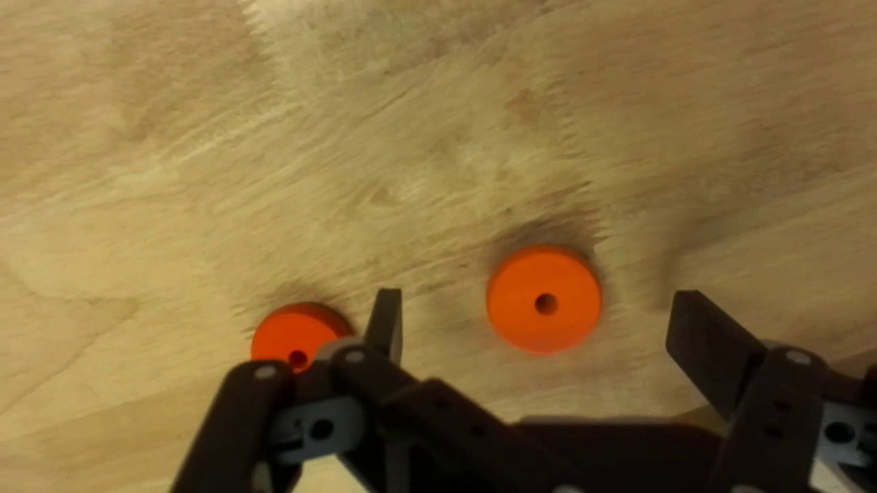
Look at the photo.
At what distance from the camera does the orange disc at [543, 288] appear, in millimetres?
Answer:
~164 mm.
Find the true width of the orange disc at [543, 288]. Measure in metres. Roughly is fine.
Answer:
~0.04 m.
